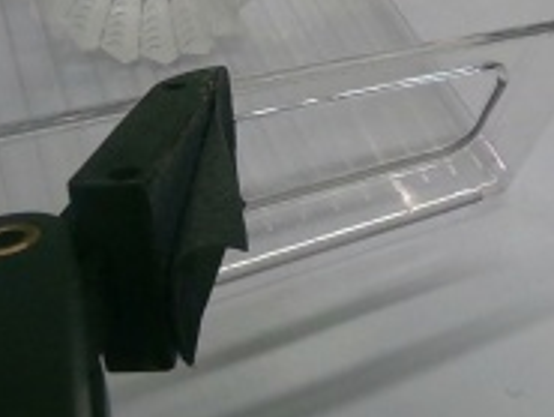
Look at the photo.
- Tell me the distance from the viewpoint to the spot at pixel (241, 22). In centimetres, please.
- 22.7 centimetres.
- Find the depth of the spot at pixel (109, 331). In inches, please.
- 3.4 inches.
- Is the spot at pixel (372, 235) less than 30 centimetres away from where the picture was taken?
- Yes.
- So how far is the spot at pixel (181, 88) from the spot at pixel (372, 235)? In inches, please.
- 3.8 inches.
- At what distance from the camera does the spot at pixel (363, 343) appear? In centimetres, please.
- 16.6 centimetres.
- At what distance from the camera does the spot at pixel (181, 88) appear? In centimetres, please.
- 10.3 centimetres.
